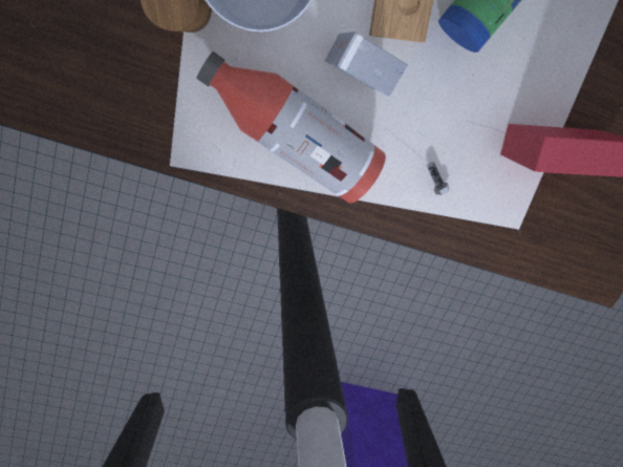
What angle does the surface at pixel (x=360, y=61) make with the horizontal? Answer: Roughly 0°.
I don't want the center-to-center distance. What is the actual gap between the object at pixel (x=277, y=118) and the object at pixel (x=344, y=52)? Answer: Roughly 37 millimetres.
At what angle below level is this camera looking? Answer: Roughly 65°.
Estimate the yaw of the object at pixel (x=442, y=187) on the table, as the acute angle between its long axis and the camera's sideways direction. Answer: Roughly 61°.
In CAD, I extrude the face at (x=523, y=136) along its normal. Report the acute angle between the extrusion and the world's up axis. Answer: Roughly 90°.
